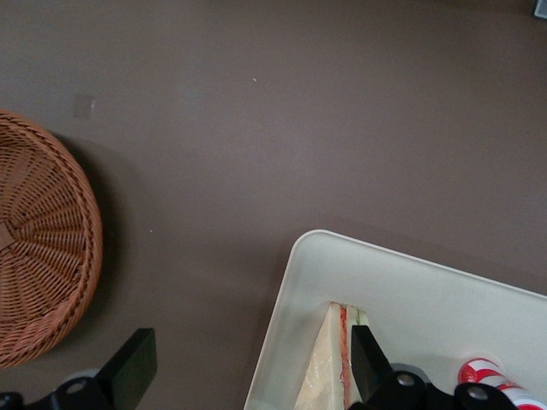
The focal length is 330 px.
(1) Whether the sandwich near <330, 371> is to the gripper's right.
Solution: Yes
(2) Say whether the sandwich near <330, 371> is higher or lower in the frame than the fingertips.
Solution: Lower
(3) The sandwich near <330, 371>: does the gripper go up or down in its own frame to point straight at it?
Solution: Down
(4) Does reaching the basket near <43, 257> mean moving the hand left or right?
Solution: Left
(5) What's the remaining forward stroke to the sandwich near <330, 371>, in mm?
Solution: Approximately 158 mm
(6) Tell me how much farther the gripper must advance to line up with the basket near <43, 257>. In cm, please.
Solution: Approximately 23.5 cm
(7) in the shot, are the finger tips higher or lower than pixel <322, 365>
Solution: Higher
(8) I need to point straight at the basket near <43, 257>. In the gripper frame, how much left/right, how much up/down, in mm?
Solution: 271 mm to the left and 45 mm down
